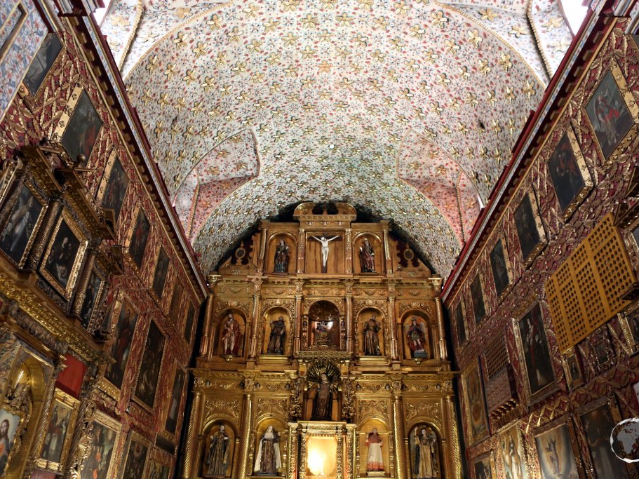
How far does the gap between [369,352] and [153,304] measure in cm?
743

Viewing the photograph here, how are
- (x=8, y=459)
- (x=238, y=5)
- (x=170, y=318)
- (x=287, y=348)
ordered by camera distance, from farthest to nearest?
(x=287, y=348)
(x=170, y=318)
(x=238, y=5)
(x=8, y=459)

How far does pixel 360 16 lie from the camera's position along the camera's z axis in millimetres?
11814

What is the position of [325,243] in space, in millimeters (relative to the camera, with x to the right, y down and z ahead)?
(208, 155, 18390)

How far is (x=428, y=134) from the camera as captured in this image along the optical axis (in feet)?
45.5

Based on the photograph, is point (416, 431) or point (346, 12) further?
point (416, 431)

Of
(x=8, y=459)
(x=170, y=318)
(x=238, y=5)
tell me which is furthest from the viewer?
(x=170, y=318)

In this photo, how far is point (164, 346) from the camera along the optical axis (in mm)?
13145

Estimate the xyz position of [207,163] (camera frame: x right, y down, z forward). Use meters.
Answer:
(-3.53, -2.41, 15.88)

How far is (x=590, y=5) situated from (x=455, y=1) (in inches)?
142

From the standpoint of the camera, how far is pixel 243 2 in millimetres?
11263

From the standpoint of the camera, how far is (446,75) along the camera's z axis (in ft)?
39.4

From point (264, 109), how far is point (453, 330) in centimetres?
912

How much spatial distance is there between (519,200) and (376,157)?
636 cm

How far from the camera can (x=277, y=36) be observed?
1221cm

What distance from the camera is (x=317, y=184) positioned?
18238 mm

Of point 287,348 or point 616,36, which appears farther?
point 287,348

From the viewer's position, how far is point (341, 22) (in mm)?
12024

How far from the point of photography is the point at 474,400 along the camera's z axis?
13792mm

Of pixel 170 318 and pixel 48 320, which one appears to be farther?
pixel 170 318

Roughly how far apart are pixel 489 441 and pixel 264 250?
31.6 ft

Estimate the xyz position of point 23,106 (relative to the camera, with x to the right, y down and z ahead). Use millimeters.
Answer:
(-3777, -1692, 6472)

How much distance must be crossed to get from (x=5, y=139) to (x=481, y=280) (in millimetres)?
10938
